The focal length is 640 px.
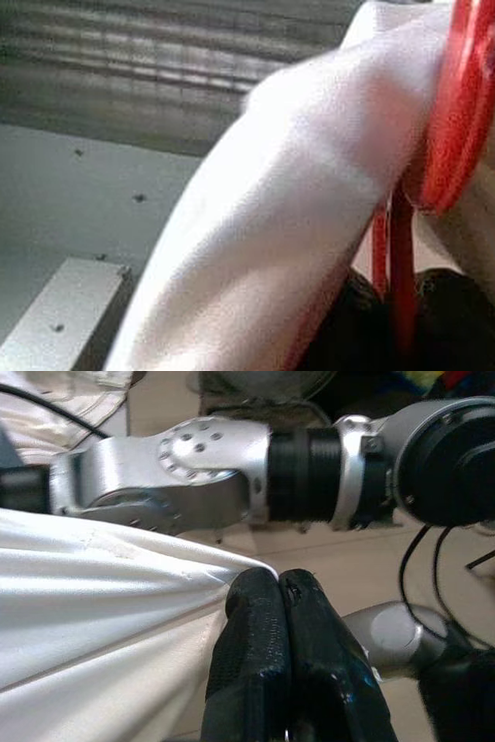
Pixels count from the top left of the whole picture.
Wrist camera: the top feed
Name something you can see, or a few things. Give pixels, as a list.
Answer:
- red hanger [486, 19]

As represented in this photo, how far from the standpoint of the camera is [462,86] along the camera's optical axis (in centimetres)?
6.0

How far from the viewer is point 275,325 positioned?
62 mm

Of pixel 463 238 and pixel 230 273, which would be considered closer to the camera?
pixel 230 273

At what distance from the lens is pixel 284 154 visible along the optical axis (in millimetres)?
64

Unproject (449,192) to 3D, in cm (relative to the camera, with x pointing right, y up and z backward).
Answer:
(2.2, -0.1, -6.6)

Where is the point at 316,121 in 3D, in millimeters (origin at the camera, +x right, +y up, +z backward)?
(7, 6, -65)

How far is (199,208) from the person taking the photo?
68mm

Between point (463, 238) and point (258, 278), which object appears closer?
point (258, 278)

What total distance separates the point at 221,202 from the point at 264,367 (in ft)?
0.056

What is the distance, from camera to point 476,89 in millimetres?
59

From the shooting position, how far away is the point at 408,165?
0.220ft

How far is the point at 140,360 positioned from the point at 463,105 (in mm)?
41

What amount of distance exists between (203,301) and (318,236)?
0.013 metres

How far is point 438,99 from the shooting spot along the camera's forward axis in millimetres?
65

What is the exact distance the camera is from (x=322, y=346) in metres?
0.069
